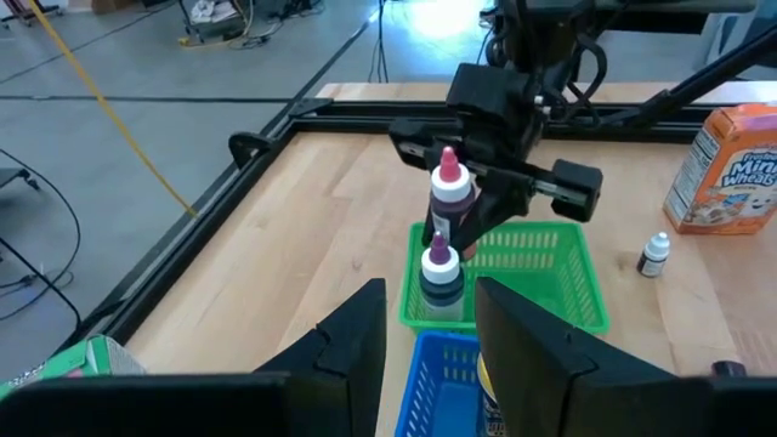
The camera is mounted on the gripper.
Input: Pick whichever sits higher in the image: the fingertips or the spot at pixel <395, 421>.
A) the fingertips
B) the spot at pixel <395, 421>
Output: A) the fingertips
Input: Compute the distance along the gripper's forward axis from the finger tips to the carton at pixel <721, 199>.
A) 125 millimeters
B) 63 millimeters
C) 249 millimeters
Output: C) 249 millimeters
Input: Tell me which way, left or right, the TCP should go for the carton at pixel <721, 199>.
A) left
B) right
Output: B) right
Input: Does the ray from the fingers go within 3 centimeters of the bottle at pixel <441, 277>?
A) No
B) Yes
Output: A) No
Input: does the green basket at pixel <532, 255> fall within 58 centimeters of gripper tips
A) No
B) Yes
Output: B) Yes
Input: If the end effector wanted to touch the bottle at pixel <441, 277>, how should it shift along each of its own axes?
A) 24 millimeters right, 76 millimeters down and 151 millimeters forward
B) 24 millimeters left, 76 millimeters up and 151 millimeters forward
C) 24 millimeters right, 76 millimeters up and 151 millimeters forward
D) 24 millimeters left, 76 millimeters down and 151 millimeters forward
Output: A) 24 millimeters right, 76 millimeters down and 151 millimeters forward
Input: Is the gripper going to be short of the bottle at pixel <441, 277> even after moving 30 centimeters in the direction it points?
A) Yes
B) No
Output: B) No
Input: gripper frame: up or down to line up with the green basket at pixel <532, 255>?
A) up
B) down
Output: B) down
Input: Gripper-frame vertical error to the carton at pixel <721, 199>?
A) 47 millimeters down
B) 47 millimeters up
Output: A) 47 millimeters down
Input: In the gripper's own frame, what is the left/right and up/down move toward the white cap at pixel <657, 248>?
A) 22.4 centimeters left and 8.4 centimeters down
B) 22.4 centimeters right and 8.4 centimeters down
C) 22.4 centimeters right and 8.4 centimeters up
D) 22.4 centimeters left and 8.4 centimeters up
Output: B) 22.4 centimeters right and 8.4 centimeters down
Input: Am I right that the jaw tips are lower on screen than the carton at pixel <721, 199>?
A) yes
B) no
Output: A) yes
